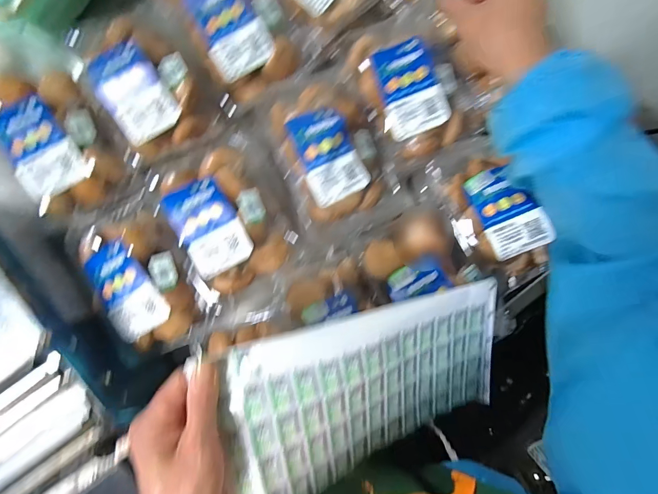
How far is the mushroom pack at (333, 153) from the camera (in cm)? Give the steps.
Opposite edges: (305, 86), (359, 211)
Physical size: about 15.4 cm
Size in pixels = sqrt((359 - 305)^2 + (211 - 86)^2) = 136 px
Focal length: about 360 px
Depth = focal length * physical size / size in pixels = 360 * 15.4 / 136 = 40.8 cm
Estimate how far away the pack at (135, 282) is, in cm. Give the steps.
Opposite edges: (104, 226), (173, 344)
Physical size: about 15.7 cm
Size in pixels = sqrt((173 - 104)^2 + (344 - 226)^2) = 137 px
Depth = focal length * physical size / size in pixels = 360 * 15.7 / 137 = 41.3 cm
